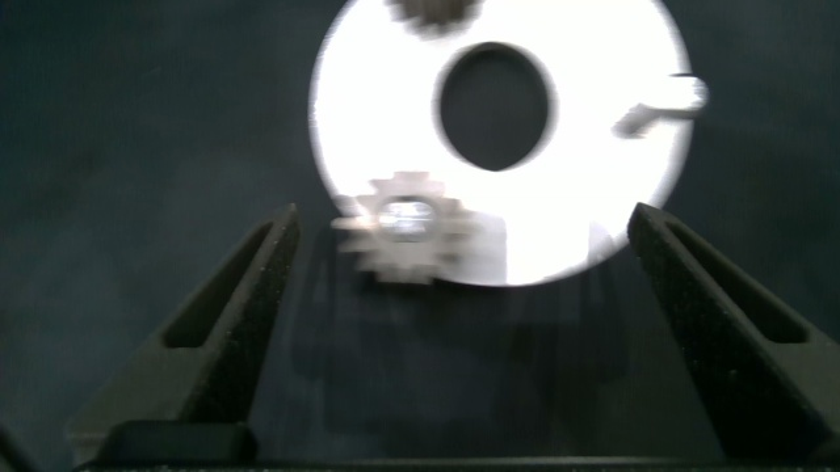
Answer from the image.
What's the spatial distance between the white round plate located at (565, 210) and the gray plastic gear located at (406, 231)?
Close to 6.4 cm.

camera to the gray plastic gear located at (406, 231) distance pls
13.5 cm, roughly.

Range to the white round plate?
Maybe 16.0 cm.

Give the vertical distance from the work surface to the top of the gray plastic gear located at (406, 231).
It reaches 3.2 cm.

